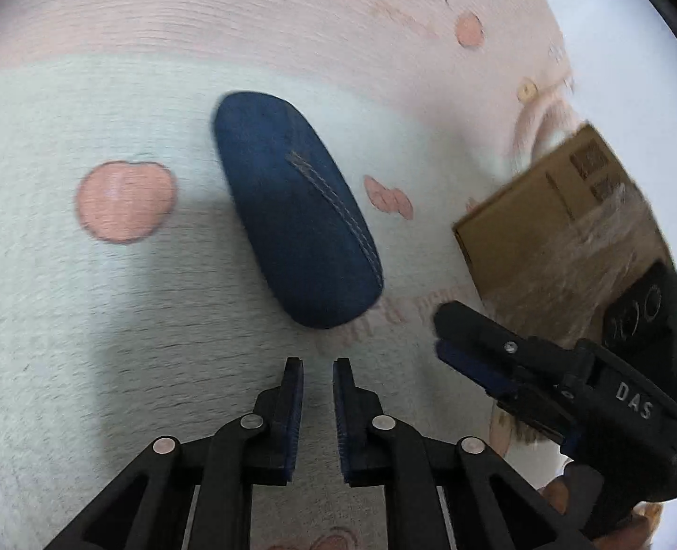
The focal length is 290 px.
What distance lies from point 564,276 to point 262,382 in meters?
0.242

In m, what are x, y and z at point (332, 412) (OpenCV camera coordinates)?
(-0.002, 0.068, 0.133)

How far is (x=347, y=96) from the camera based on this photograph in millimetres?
279

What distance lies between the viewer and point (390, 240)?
21.8 cm

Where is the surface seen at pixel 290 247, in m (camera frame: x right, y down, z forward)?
(-0.023, -0.013, 0.137)

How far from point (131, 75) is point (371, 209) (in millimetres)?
227

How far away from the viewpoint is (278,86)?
0.223 metres

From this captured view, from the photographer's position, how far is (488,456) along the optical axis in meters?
0.063

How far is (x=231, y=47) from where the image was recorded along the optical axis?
19.3cm

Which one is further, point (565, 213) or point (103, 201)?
point (565, 213)

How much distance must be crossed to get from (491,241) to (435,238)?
0.060 m

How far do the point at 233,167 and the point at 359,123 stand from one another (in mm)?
176

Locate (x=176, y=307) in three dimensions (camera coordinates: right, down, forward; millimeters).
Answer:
(-71, 14, 113)

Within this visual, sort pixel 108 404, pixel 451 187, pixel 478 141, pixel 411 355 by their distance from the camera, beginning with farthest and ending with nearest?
1. pixel 478 141
2. pixel 451 187
3. pixel 411 355
4. pixel 108 404

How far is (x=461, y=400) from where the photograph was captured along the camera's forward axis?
190 millimetres

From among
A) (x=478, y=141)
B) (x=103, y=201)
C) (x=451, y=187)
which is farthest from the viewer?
(x=478, y=141)

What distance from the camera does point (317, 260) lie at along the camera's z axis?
139 millimetres

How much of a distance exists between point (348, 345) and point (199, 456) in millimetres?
106

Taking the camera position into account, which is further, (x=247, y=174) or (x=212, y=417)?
(x=247, y=174)

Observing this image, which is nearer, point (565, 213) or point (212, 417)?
point (212, 417)

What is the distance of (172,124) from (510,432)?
1.212 feet

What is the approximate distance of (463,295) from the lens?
0.817 ft

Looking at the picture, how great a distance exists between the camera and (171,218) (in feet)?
0.416
